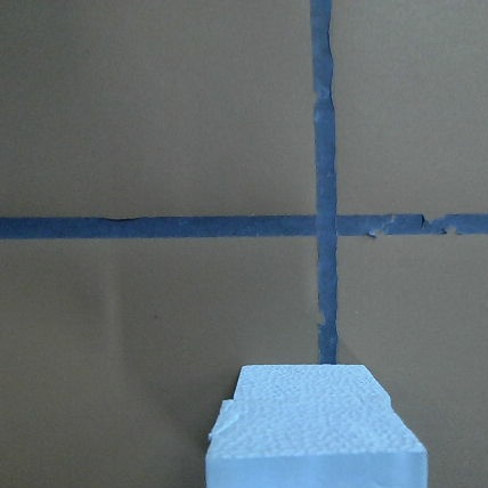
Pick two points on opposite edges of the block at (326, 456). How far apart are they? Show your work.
Physical size ≈ 6.2 cm
Opposite edges: (206, 456), (427, 456)
Size in pixels = 427 − 206 = 221 px
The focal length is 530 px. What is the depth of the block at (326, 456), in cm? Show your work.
Depth = focal length × physical size ÷ size in pixels = 530 × 6.2 ÷ 221 = 14.9 cm
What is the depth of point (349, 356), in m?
0.258
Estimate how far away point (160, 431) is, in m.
0.252
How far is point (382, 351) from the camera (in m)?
0.259
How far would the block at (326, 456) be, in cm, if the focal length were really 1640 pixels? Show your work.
Depth = focal length × physical size ÷ size in pixels = 1640 × 6.2 ÷ 221 = 46.0 cm
